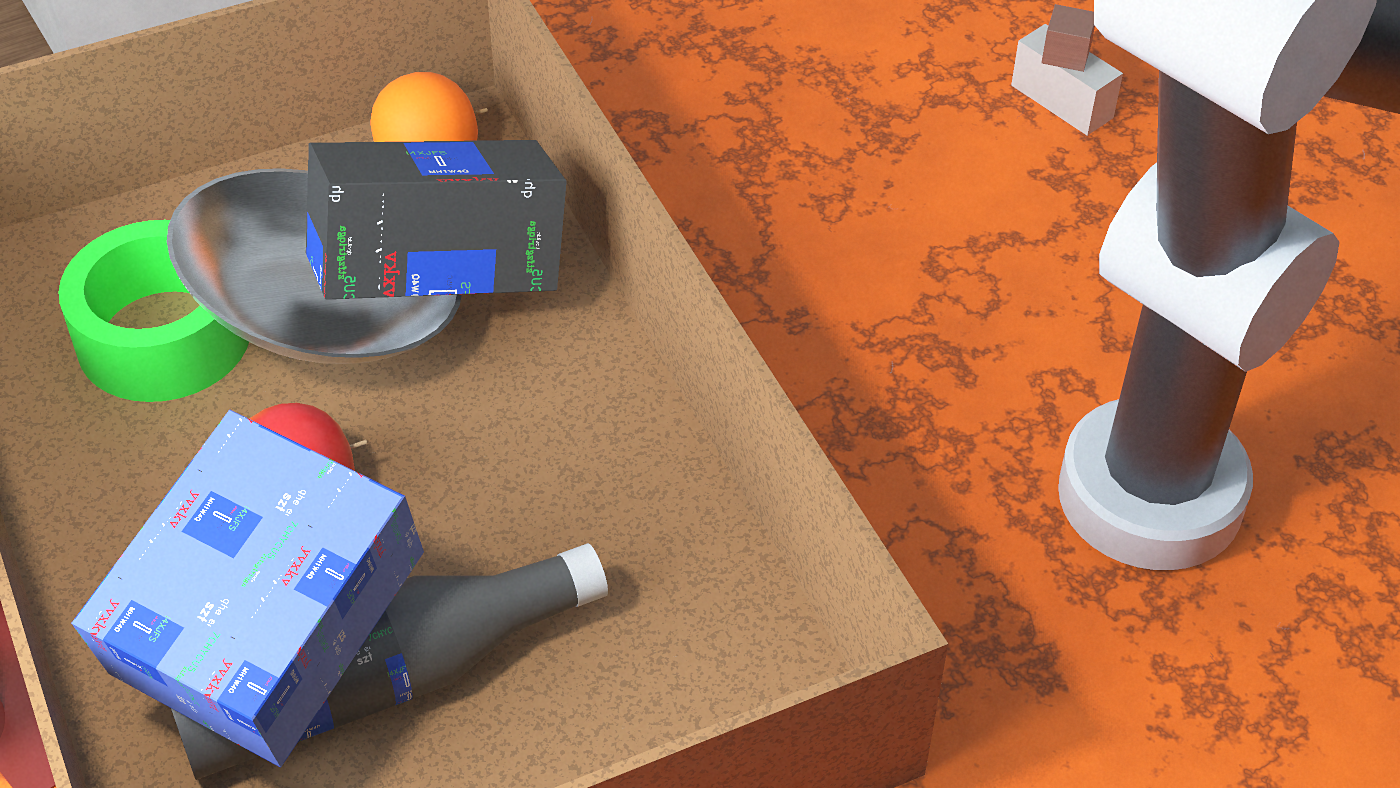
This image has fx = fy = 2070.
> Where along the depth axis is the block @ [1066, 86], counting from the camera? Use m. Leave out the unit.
1.38
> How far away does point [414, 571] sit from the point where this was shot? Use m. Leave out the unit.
1.15
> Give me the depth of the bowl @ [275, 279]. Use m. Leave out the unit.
1.23
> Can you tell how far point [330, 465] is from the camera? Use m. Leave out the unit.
1.01
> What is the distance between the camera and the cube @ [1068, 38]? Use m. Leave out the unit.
1.36
